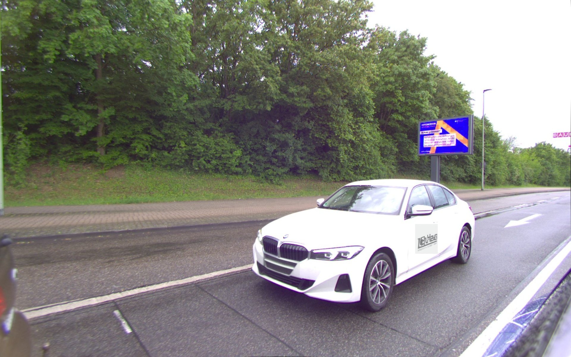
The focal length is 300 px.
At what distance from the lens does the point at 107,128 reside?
15.2 m

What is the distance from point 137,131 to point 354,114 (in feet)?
49.0

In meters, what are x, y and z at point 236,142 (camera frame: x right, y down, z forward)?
(-3.20, -2.22, 20.84)

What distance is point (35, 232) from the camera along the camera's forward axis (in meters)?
7.19

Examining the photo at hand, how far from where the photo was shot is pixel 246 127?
61.3 ft

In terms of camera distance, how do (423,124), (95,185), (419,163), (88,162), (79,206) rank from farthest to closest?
(419,163)
(423,124)
(88,162)
(95,185)
(79,206)

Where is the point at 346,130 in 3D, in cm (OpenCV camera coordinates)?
(440, -290, 2009)

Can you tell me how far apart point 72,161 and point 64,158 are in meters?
0.36

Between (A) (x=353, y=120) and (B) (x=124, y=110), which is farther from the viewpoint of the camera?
(A) (x=353, y=120)

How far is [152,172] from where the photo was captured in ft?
53.6

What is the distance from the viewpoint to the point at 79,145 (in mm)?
16053

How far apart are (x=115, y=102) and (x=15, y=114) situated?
14.7 ft

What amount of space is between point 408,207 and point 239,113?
16757 mm

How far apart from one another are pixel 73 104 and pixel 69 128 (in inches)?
47.2

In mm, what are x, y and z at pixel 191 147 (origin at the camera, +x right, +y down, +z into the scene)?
(-5217, -1526, 17082)

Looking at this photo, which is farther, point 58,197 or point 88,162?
point 88,162

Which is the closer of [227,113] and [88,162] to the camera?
[88,162]

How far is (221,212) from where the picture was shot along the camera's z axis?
10826 mm

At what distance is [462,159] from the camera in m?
38.9

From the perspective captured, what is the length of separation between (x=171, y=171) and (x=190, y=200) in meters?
3.64

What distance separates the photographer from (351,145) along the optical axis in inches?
946

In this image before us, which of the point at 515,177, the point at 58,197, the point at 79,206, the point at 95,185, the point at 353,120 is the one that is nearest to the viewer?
the point at 79,206

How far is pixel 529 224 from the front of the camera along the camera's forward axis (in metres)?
9.32
